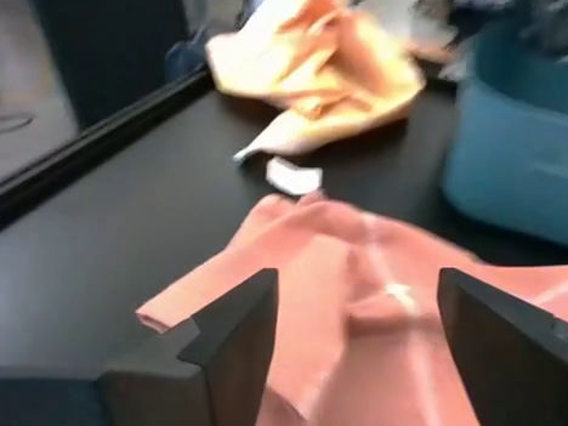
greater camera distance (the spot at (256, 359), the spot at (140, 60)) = spot at (140, 60)
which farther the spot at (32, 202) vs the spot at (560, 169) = spot at (32, 202)
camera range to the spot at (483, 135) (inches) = 10.3
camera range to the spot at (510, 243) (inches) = 12.6
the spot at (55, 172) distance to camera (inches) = 15.0
